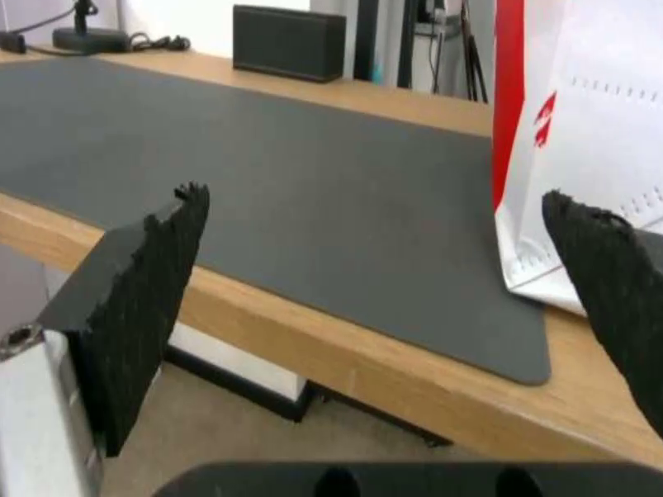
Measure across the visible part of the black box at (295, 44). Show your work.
Physical size ≈ 22.4 cm
Edge pixels: (233, 37), (344, 50)
Apparent size = √((344 − 233)² + (50 − 37)²) = 112 px
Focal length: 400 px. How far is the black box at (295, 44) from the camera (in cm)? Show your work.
Depth = focal length × physical size ÷ apparent size = 400 × 22.4 ÷ 112 = 80.0 cm
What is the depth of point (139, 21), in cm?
103.8
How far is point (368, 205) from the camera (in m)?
0.360
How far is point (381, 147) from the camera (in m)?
0.494
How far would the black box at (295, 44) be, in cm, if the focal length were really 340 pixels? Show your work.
Depth = focal length × physical size ÷ apparent size = 340 × 22.4 ÷ 112 = 68.0 cm
